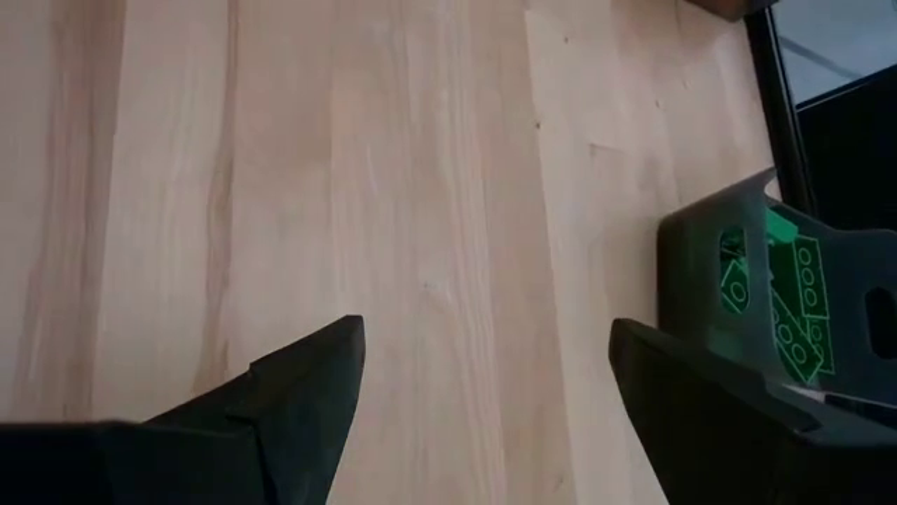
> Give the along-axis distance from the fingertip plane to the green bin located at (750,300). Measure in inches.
6.0 in
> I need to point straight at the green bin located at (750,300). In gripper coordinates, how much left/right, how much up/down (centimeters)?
17.2 cm to the right, 6.7 cm down
